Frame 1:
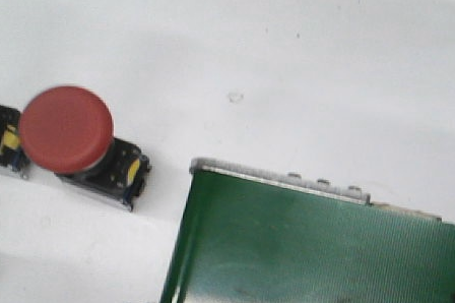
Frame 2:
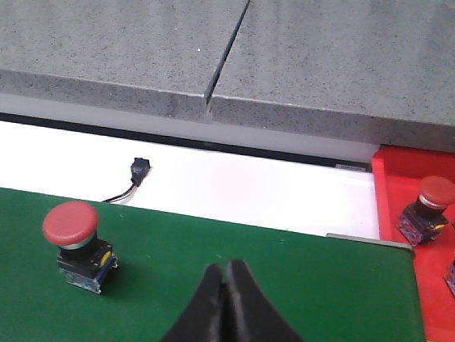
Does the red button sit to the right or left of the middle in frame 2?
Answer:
Left.
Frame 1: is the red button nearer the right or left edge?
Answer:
Left.
